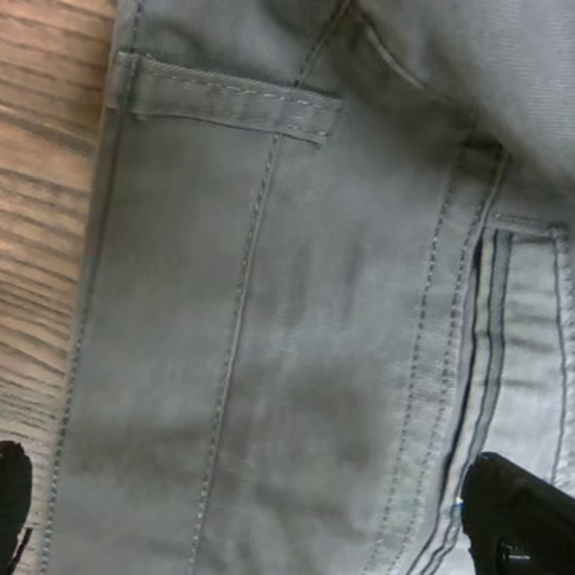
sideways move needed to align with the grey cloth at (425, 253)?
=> 4.9 centimeters right
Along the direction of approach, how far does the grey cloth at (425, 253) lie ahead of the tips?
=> 6.2 centimeters
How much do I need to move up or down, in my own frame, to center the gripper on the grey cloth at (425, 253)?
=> 1.8 centimeters up
